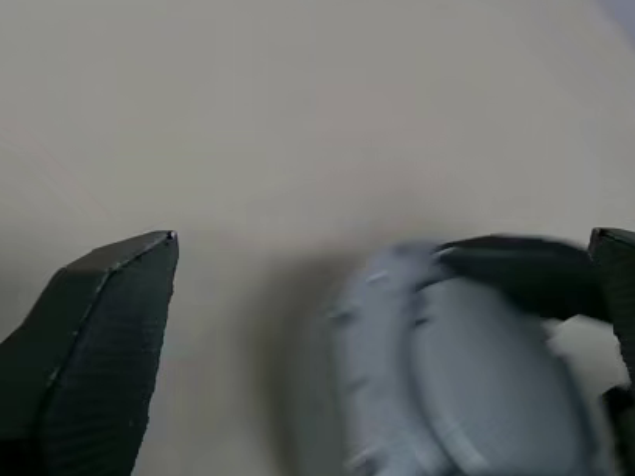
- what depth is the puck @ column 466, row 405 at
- about 13.4 cm
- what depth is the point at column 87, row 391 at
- about 6.6 cm
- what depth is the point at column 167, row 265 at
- about 9.5 cm
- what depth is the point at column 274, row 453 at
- about 13.6 cm
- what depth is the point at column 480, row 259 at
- about 15.7 cm
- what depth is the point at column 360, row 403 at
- about 12.1 cm
